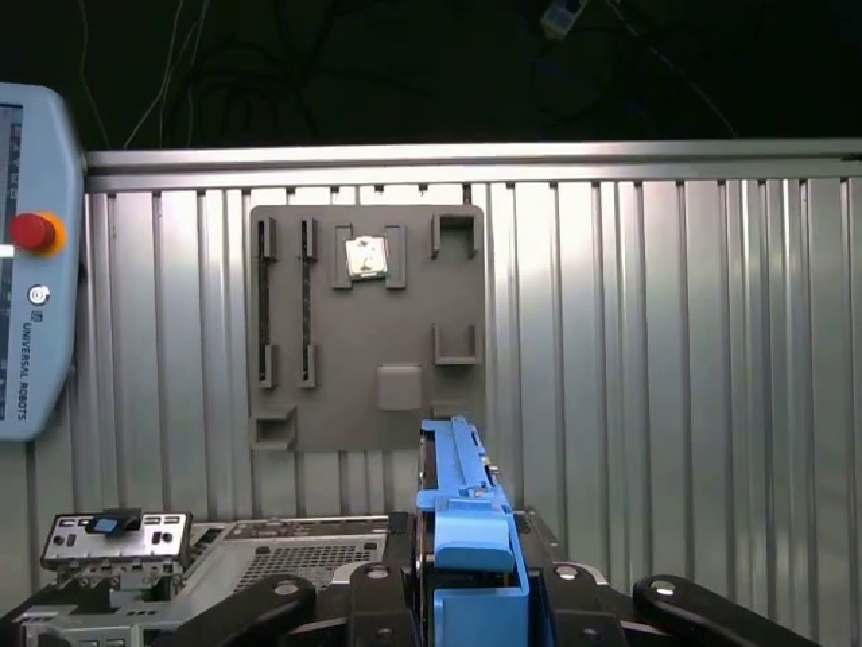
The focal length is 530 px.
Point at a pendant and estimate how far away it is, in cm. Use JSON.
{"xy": [34, 258], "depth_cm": 43.5}
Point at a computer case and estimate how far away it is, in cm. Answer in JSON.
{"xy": [270, 553], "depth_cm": 40.1}
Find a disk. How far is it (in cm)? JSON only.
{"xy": [458, 507], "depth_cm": 13.4}
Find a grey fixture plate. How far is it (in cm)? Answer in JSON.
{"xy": [368, 329], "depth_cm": 47.4}
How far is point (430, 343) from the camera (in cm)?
47.7
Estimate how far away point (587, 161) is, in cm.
49.3
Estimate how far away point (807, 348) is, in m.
0.50
